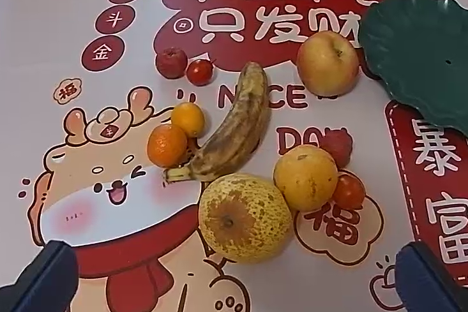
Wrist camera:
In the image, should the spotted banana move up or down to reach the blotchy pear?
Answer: down
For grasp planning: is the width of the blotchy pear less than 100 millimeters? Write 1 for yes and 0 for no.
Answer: 1
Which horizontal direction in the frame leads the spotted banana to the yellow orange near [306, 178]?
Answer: right
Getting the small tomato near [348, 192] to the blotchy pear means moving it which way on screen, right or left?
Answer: left
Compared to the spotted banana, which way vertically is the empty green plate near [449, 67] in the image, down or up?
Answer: up
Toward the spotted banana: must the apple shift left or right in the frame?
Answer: left
